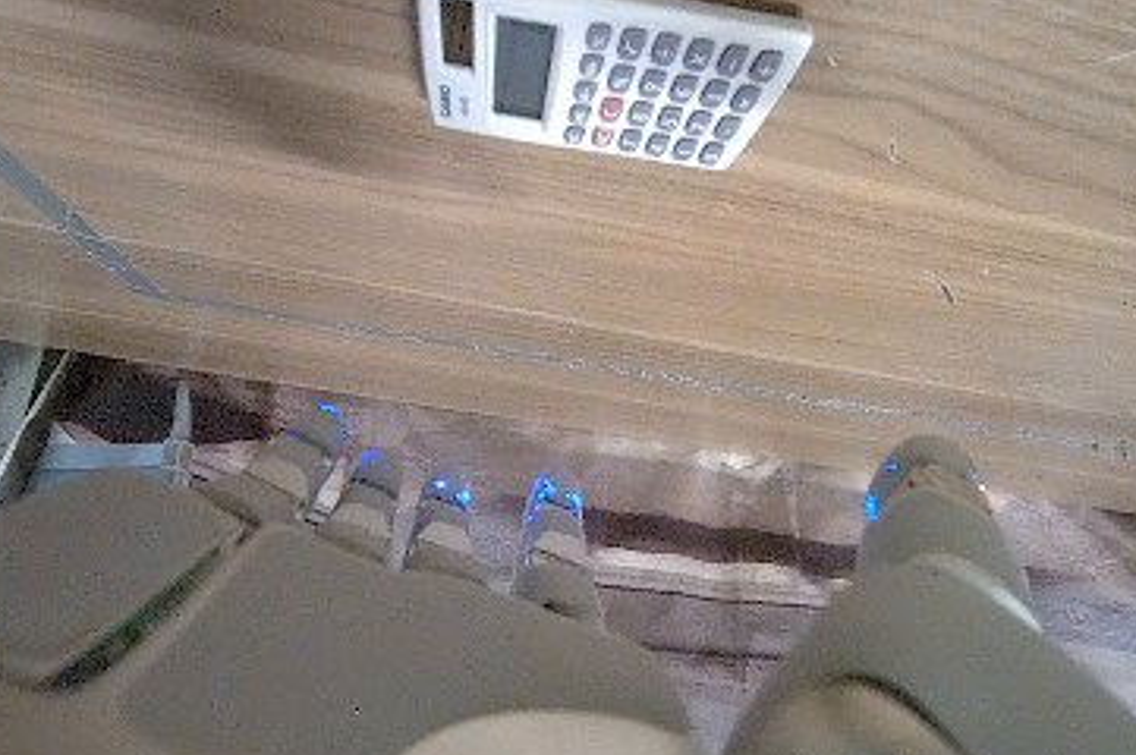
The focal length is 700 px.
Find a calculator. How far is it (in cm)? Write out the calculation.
Pixel: (571, 64)
Opposite edges: (423, 38), (779, 100)
Span in the image = √((779 − 423)² + (100 − 38)²) = 361 px
Real span ≈ 8.2 cm
Distance from the camera = focal length × real span ÷ span in the image = 700 × 8.2 ÷ 361 = 15.9 cm
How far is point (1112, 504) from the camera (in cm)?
76.0
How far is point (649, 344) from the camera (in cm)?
39.8
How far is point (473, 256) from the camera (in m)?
0.301
